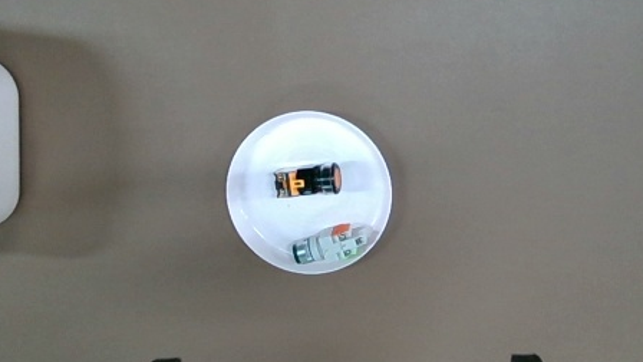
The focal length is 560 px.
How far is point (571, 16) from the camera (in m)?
0.59
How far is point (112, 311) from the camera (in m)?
0.66
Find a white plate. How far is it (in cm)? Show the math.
Position in the image: (292, 140)
Opposite edges: (227, 192), (391, 192)
Size in the image = 391 - 227 = 164 px
Actual size ≈ 18.2 cm
Distance = focal length * actual size / size in the image = 560 * 18.2 / 164 = 62.1 cm
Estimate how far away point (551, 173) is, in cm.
61.9
